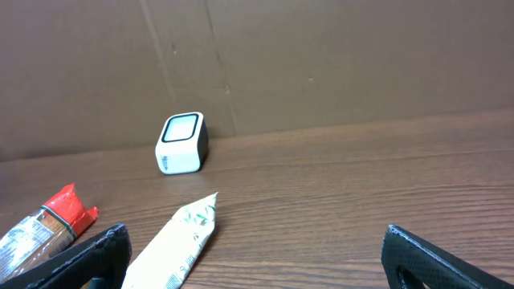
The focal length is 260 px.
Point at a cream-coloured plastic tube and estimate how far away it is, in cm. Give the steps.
Pixel: (159, 269)
Endpoints: (159, 232), (193, 261)
Size in the image = sqrt((193 - 159)**2 + (261 - 232)**2) = 45 px
Actual size ~ 5.3 cm
Depth = focal length * actual size / size in the image = 260 * 5.3 / 45 = 30.6 cm
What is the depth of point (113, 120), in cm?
69.9
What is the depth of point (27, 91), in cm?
70.2
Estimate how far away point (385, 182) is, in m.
0.389
